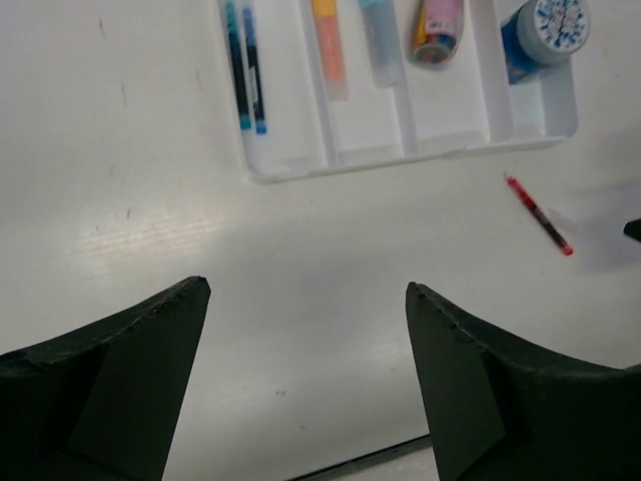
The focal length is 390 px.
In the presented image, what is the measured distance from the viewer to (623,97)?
45.8 cm

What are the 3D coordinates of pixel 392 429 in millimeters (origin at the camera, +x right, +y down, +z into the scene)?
(73, 187, 396)

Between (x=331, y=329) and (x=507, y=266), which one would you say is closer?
(x=331, y=329)

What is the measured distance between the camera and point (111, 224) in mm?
334

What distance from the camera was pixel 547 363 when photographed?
0.071 metres

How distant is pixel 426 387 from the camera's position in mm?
121

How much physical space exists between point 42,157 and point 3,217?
0.188ft

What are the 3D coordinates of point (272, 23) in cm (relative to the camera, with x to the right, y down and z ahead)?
(-4.4, -20.4, 36.2)

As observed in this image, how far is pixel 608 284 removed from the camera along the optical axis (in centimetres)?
45.6

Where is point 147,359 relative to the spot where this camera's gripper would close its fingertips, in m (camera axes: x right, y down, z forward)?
(-0.038, 0.013, -0.049)

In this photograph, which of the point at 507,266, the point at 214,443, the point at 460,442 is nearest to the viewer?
the point at 460,442

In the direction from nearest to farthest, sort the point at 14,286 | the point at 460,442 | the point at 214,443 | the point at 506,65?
the point at 460,442
the point at 14,286
the point at 214,443
the point at 506,65

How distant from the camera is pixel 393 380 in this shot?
1.296 ft

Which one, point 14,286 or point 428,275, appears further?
point 428,275

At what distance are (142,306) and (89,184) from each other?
27.0cm

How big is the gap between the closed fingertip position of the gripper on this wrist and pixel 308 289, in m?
0.226

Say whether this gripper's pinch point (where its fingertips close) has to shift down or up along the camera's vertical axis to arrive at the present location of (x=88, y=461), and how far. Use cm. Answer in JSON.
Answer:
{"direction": "down", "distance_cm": 2.7}

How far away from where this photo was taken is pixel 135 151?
0.338 metres

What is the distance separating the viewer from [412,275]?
0.398 m

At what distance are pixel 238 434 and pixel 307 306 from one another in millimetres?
133

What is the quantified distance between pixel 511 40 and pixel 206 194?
0.323 metres

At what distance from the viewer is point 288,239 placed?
1.211 ft

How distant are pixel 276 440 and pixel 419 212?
0.260 meters

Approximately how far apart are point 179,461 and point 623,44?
2.146 feet

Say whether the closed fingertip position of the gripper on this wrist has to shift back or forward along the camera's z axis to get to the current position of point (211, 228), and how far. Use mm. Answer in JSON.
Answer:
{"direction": "forward", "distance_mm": 204}

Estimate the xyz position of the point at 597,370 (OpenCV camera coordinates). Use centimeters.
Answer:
(4.5, 2.1, 6.4)

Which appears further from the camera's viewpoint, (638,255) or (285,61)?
(638,255)
